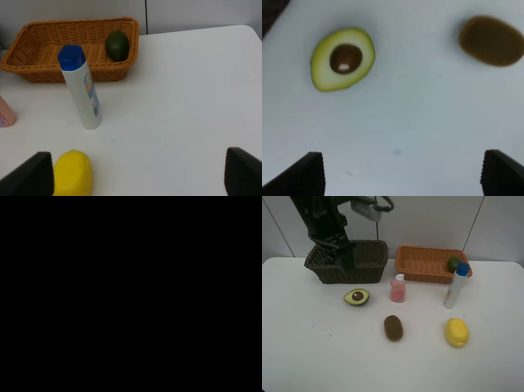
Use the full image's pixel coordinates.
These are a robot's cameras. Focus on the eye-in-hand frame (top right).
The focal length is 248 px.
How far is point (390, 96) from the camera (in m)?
0.33
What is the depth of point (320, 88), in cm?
29.6
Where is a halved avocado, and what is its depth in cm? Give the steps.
Location: (342, 59)
Edge pixels: (311, 67), (374, 51)
Size in pixels = sqrt((374 - 311)**2 + (67 - 51)**2) = 65 px
True size ~ 7.4 cm
Distance from the camera = focal length * true size / size in pixels = 248 * 7.4 / 65 = 28.2 cm
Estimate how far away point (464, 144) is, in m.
0.35
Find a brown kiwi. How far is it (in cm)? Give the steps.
Location: (491, 40)
Edge pixels: (482, 61), (502, 21)
Size in pixels = sqrt((502 - 482)**2 + (61 - 21)**2) = 45 px
True size ~ 5.4 cm
Distance from the camera = focal length * true size / size in pixels = 248 * 5.4 / 45 = 29.8 cm
